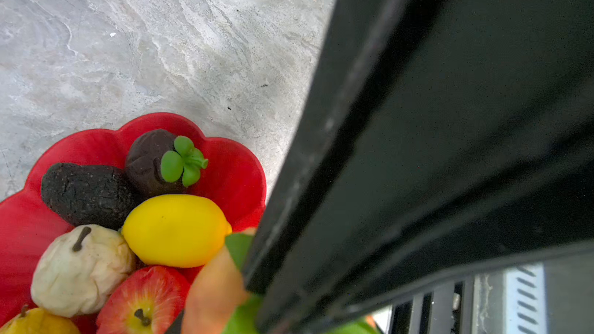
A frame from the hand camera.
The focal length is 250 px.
the red fruit bowl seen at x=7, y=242 lateral offset from the fingertips - Left: 21.6 cm.
TCP approach offset of the red fruit bowl - 9.2 cm.
